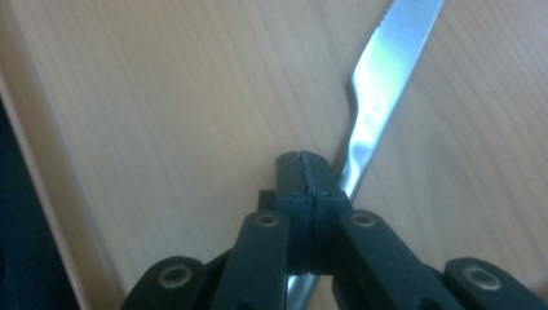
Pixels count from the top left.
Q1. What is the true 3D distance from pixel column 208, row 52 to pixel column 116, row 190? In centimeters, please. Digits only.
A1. 6.9

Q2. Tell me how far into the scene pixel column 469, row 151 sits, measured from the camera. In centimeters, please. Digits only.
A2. 11.9

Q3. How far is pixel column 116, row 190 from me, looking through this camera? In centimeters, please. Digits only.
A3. 11.4

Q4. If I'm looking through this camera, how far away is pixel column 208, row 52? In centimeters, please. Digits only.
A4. 11.9

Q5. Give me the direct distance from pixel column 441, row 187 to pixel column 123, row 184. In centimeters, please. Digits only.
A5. 13.2

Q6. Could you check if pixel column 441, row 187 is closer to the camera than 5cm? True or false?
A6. false

